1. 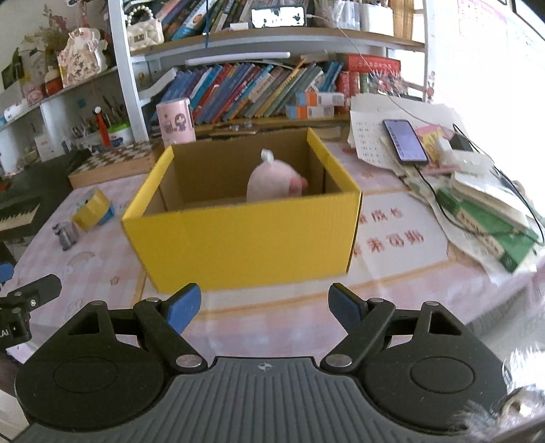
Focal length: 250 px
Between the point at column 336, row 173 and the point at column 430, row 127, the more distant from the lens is the point at column 430, row 127.
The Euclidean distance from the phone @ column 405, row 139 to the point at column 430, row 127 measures 10.8 cm.
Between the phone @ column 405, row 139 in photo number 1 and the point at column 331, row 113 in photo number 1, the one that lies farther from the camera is the point at column 331, row 113 in photo number 1.
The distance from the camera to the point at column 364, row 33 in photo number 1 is 53.9 cm.
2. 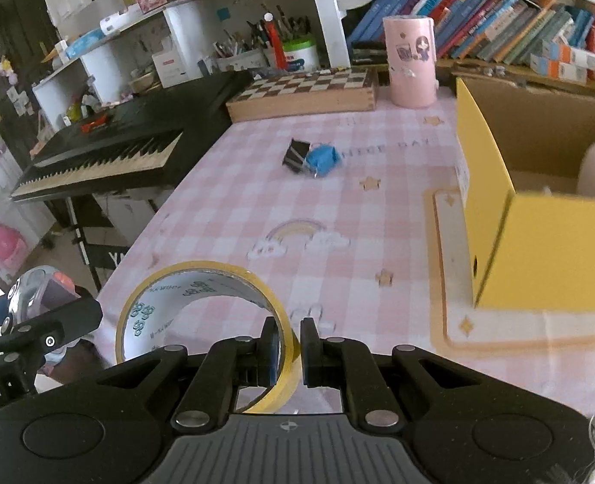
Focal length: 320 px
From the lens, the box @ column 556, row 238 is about 15.8 cm away.
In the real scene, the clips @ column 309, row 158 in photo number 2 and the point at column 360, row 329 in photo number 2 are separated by 24.1 cm, point to point.
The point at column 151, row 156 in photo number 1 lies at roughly 59.8 cm from the camera.
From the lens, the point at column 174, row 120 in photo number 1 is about 54.6 cm away.
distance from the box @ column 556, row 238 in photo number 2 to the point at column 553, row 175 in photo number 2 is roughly 25.1 cm
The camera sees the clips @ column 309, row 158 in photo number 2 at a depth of 40.8 cm.
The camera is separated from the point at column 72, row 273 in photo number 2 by 159.0 cm.
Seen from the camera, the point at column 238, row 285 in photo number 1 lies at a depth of 29.4 cm.
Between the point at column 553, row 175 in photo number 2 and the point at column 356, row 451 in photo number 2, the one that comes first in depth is the point at column 356, row 451 in photo number 2.
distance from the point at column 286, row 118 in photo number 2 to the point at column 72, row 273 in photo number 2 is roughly 172.4 cm
